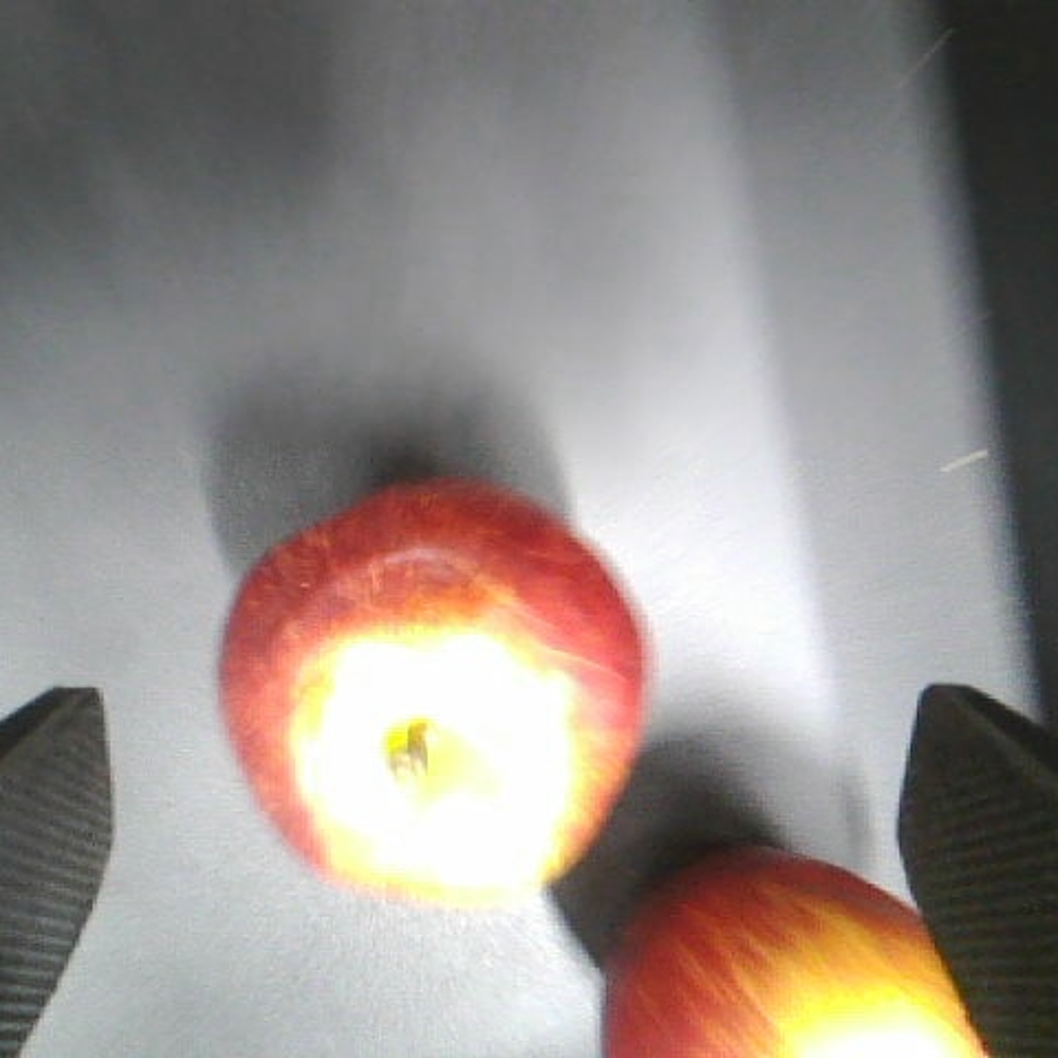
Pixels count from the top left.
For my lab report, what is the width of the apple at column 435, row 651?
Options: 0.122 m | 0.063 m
0.063 m
